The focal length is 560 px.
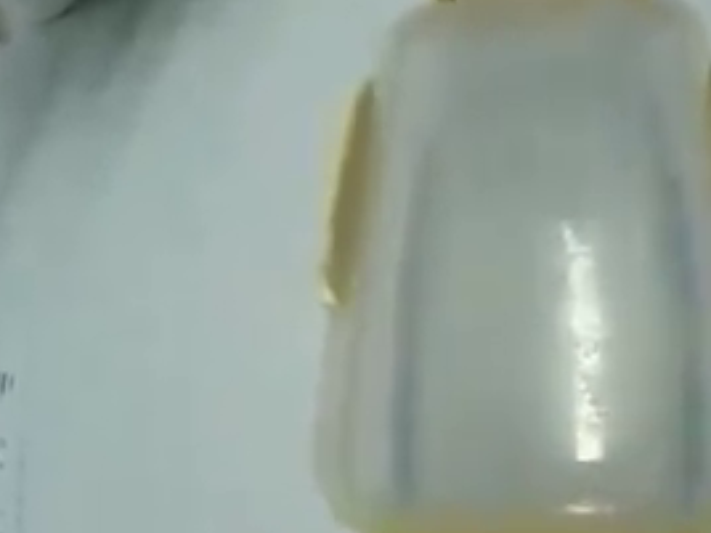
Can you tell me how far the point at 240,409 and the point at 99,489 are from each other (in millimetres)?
99

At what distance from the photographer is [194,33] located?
0.37 m

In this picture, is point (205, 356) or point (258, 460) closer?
point (258, 460)

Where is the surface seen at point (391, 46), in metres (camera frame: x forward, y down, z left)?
(0.271, -0.111, -0.013)

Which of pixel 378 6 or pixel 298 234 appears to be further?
pixel 378 6

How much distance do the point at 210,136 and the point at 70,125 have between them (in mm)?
169

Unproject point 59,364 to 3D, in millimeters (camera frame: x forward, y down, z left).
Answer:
(289, 51, 176)

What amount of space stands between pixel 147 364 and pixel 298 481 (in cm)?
10.2

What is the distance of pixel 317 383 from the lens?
22.2 cm

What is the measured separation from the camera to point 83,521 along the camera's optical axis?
244mm

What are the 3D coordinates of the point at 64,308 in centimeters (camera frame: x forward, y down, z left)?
(30.4, 2.2, 17.8)

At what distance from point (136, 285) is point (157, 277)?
16 mm

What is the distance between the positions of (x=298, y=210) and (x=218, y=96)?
0.371 feet

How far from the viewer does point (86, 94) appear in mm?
398

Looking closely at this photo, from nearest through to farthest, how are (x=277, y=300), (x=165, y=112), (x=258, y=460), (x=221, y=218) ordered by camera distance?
(x=258, y=460), (x=277, y=300), (x=221, y=218), (x=165, y=112)

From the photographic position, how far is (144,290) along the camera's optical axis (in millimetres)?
280

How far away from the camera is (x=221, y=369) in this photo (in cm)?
24.2

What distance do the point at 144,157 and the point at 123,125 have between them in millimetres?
48

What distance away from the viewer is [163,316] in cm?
26.8

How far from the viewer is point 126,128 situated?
349mm

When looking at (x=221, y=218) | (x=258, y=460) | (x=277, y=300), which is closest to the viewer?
(x=258, y=460)

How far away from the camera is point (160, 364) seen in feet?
0.84

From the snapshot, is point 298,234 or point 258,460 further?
point 298,234
